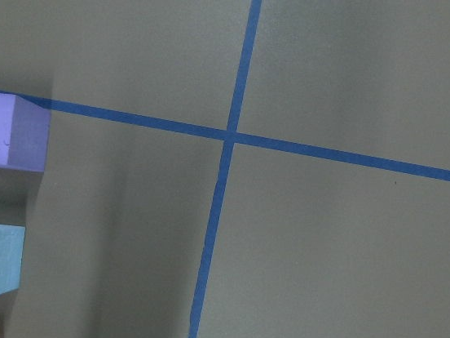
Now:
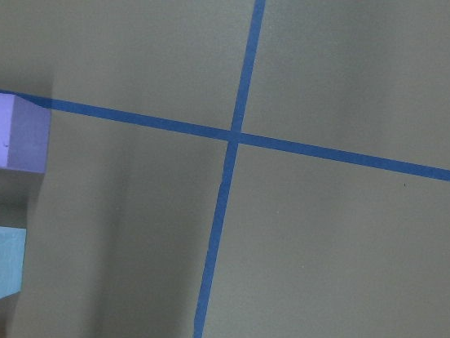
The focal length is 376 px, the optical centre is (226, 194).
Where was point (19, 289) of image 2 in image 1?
[17, 285]
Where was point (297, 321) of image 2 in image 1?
[292, 317]
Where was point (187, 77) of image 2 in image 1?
[184, 79]
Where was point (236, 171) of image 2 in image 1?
[232, 169]
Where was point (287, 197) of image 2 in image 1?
[281, 196]
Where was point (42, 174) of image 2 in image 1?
[41, 173]
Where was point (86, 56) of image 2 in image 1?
[85, 57]
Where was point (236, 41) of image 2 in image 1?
[232, 43]
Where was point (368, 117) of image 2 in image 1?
[361, 118]
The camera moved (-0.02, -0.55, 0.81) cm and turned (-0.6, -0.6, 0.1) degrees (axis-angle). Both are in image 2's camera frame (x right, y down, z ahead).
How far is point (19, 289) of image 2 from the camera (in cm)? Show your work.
Match in image 1: (17, 285)
Lens distortion: small
With the camera's turn undone = (17, 285) rotated by (0.6, 0.6, -0.1) degrees = (23, 281)
Shift in y = 281 − 289 = -8 px, too small to triangulate
Depth by eye ≈ 36.2 cm
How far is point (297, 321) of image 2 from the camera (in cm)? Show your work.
Match in image 1: (292, 317)
Lens distortion: small
With the camera's turn undone = (292, 317) rotated by (0.6, 0.6, -0.1) degrees = (296, 313)
Shift in y = 313 − 321 = -8 px, too small to triangulate
Depth by eye ≈ 35.9 cm
